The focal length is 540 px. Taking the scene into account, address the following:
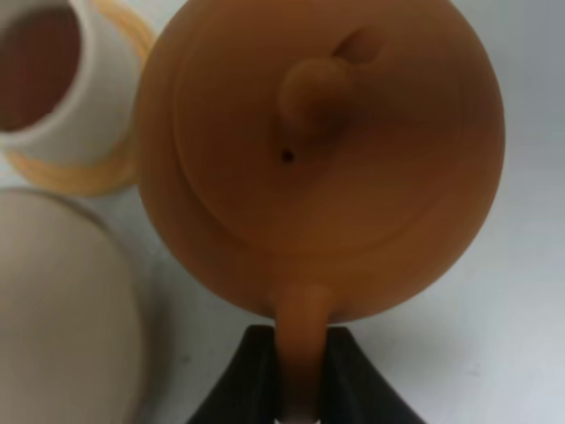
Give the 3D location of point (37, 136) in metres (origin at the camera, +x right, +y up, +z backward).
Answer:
(-0.074, 0.022, -0.165)

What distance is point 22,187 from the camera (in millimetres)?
195

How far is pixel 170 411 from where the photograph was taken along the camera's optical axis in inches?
7.18

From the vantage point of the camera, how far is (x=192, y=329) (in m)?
0.182

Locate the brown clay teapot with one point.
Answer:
[322,159]

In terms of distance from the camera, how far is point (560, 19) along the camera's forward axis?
0.537 feet

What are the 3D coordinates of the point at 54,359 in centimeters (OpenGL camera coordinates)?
(-7.2, -4.8, -17.3)

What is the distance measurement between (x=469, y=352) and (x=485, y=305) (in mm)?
15

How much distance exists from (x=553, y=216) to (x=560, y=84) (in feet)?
0.130

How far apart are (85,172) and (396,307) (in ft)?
0.375

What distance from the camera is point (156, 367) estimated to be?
0.605 ft

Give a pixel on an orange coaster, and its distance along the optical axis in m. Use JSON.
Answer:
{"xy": [80, 177], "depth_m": 0.188}

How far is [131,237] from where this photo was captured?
0.188 metres

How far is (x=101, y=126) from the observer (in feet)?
0.571

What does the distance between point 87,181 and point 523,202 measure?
0.467 feet

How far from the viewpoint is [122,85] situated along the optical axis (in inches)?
6.82
